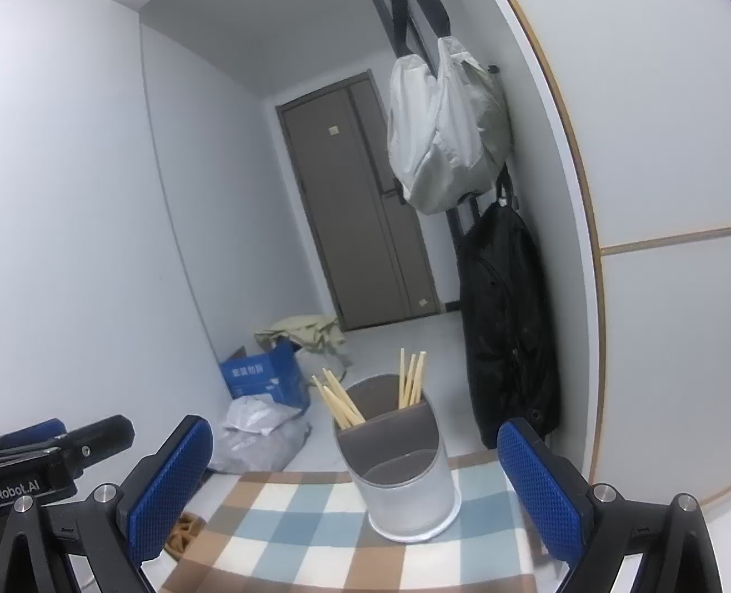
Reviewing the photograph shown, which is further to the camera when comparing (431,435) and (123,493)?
(431,435)

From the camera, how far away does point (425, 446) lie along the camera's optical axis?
331 mm

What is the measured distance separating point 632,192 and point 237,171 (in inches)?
86.60

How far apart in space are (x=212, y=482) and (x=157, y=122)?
1744 mm

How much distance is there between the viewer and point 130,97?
45.54 inches

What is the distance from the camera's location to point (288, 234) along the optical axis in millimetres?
2553

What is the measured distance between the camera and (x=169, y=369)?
1.200m

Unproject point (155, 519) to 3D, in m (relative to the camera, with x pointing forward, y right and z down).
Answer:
(0.063, -0.056, 0.058)

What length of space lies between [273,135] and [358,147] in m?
0.749

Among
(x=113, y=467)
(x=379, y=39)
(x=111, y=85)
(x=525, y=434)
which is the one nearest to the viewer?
(x=525, y=434)

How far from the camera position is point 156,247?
1274mm

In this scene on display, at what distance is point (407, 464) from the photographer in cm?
31.8

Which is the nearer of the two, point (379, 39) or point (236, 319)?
point (236, 319)

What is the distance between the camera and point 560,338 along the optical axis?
49.2 centimetres

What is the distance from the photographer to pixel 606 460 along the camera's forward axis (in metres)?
0.375

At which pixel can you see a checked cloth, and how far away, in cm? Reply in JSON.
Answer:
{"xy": [349, 551], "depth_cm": 32.5}

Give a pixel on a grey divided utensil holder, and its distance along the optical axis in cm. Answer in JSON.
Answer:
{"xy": [407, 481], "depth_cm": 29.7}

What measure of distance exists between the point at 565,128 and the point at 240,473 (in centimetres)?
145.1

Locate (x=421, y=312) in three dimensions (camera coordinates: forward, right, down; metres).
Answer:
(2.759, 0.459, 0.125)
